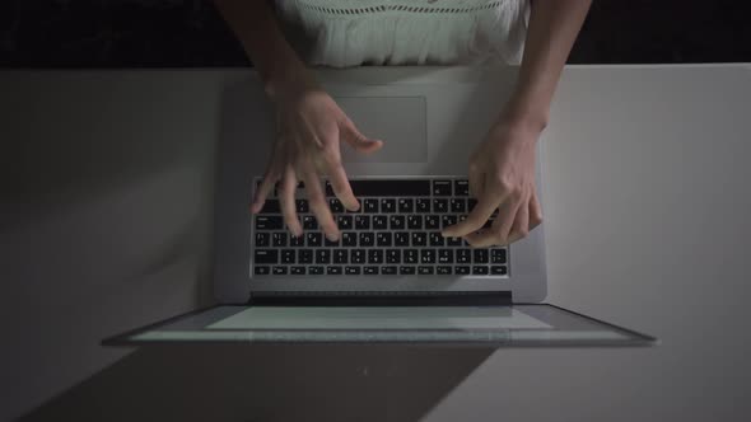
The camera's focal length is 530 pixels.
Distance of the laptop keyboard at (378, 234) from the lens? That's 511 millimeters.
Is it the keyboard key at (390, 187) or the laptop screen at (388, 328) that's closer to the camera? The laptop screen sits closer.
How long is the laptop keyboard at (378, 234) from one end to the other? Roughly 244 millimeters.
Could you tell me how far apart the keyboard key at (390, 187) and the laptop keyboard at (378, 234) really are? Around 48 millimeters.
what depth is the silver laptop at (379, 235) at About 511 millimeters.
